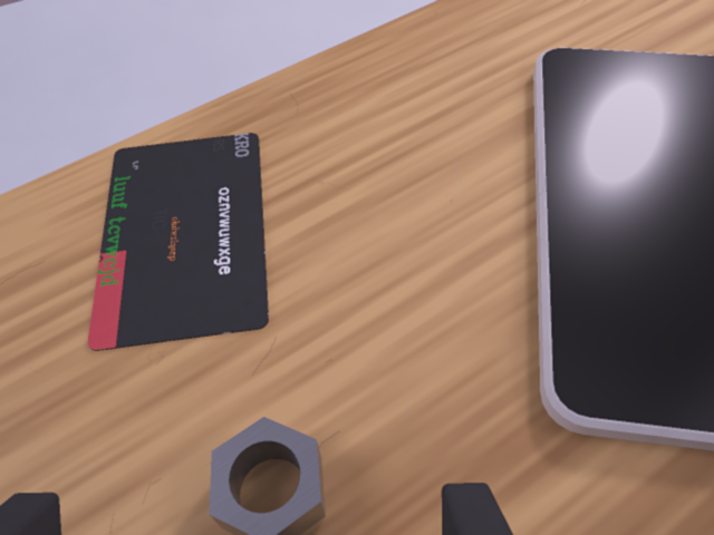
A string stretched from the phone at pixel <626, 243> to the card at pixel <182, 244> would measure 14 cm.
The distance between the lens and the phone at pixel <626, 243> is 19 cm.
The distance of the nut at pixel <253, 454> from the surface at <408, 347> is about 5 cm.
The nearer to the camera, of the surface at <408, 347> and the nut at pixel <253, 454>, is the nut at pixel <253, 454>.
Measured from the camera, the card at pixel <182, 244> is 20 cm away.
Of the surface at <297, 234> and the surface at <92, 59>, the one nearer the lens is the surface at <297, 234>.
Between the surface at <37, 372> and the surface at <312, 454>, the lens is nearest to the surface at <312, 454>.
The distance between the lens and the surface at <327, 398> is 17 cm.
